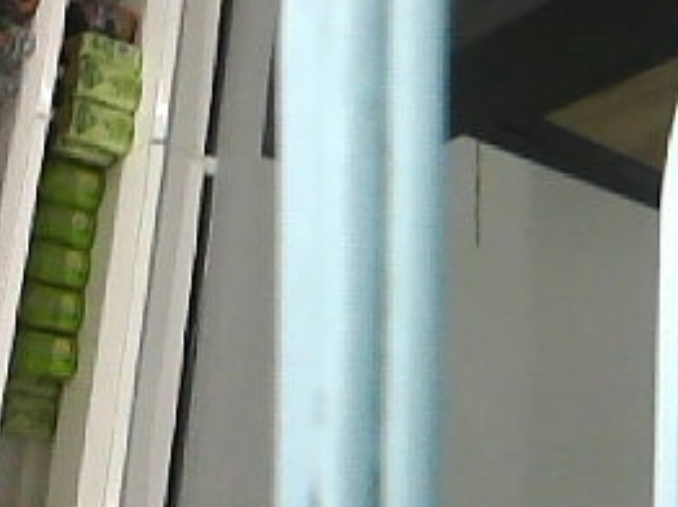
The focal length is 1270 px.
Give the depth of the point at (x=580, y=99) relative to the camera. Round it. Spell it out.
forty-six inches
Compute the depth of the point at (x=1, y=65) in camera coordinates. Round it. Spell it out.
one hundred fourteen inches
Can you tell how far the point at (x=358, y=151) is from the camera? Round it. Spell it out.
four inches
What is the depth value of the point at (x=624, y=91)? Round it. Spell it out.
forty-five inches
Measure the point at (x=128, y=252) to the point at (x=534, y=71), straight line. Round it. Spell it out.
seventy-six inches
Give the depth of the point at (x=534, y=71) relative to the camera. Round it. Spell it out.
thirty-nine inches
What's the depth to the point at (x=99, y=381)? Round it. Spell it out.
one hundred nine inches
